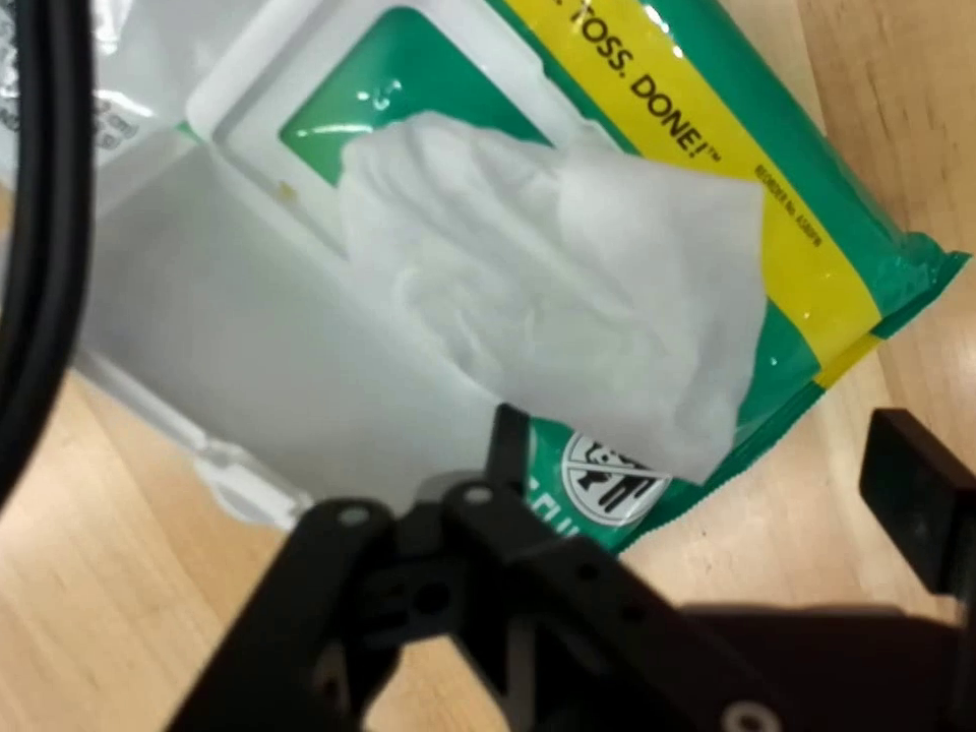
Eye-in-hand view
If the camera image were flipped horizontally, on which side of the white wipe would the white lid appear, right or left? right
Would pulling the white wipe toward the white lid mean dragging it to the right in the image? no
